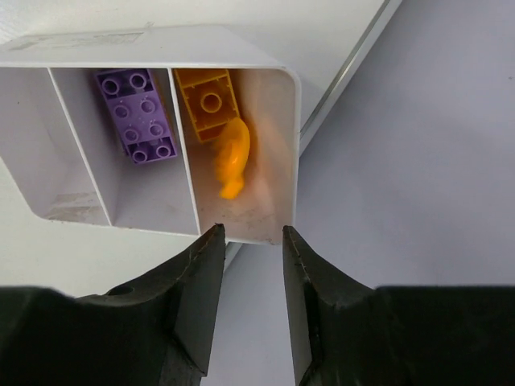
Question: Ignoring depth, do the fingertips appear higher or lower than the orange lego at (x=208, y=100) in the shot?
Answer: lower

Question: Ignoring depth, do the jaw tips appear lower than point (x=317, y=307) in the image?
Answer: no

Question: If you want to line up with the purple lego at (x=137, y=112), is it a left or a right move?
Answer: left

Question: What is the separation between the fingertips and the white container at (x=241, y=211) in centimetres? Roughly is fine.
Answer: 5 cm

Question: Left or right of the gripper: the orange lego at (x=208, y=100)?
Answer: left

